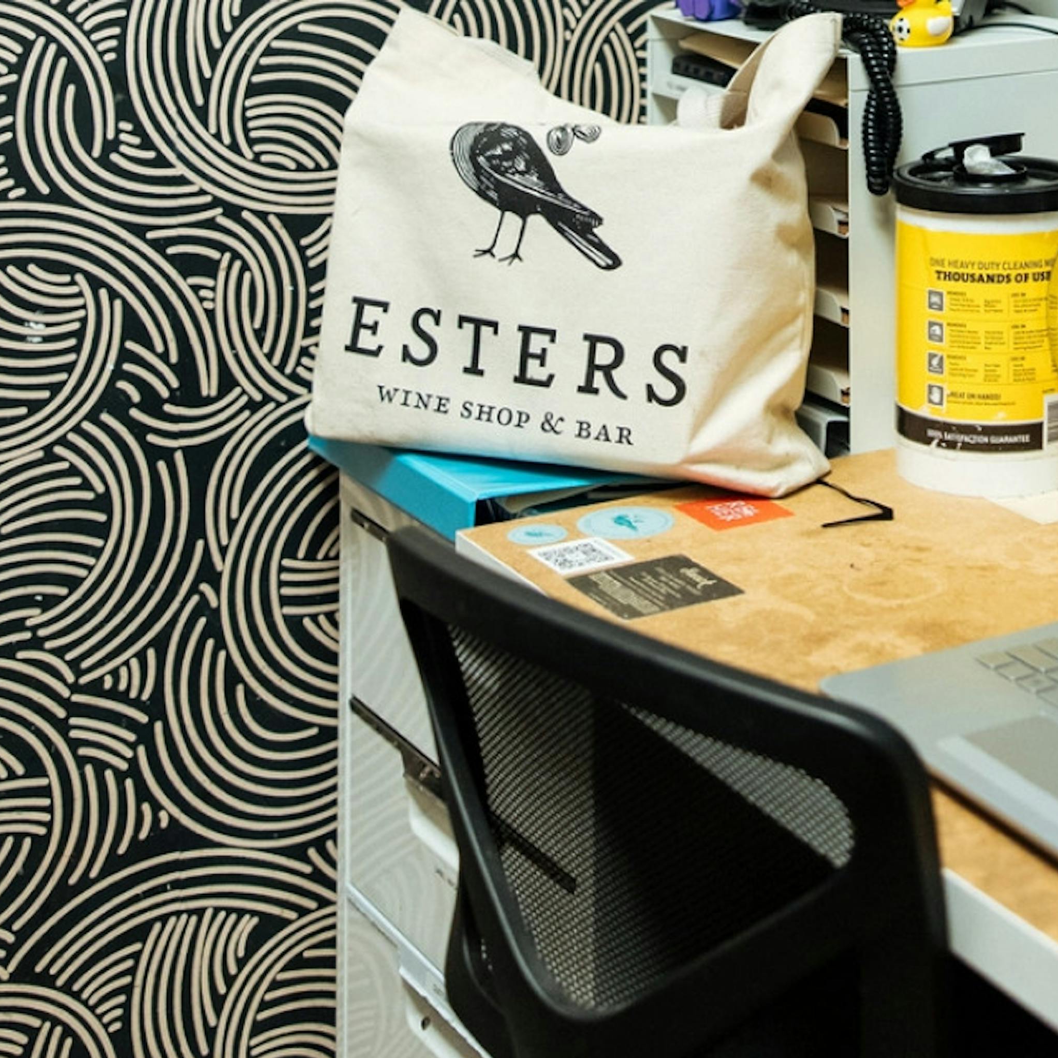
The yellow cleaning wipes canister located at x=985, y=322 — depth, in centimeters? Depth: 189cm.
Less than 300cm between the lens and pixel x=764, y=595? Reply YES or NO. YES
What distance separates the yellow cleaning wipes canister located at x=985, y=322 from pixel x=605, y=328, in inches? It comes to 10in.
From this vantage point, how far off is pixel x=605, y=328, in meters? 1.88m from the camera.
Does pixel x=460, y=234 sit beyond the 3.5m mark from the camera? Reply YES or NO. NO
